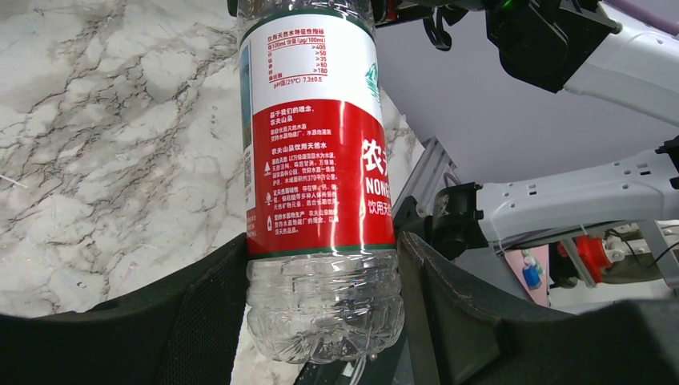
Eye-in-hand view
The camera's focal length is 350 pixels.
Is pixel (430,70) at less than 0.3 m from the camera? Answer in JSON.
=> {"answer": false}
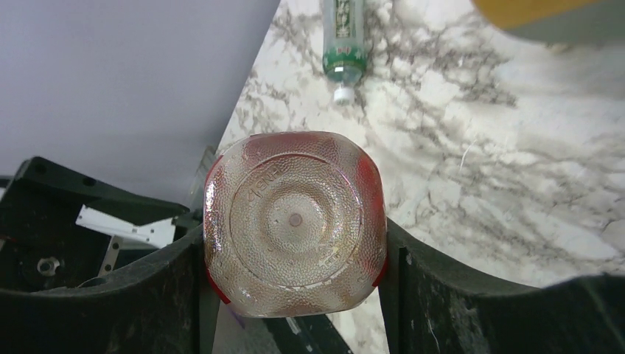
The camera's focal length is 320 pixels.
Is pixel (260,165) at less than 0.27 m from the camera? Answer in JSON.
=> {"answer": true}
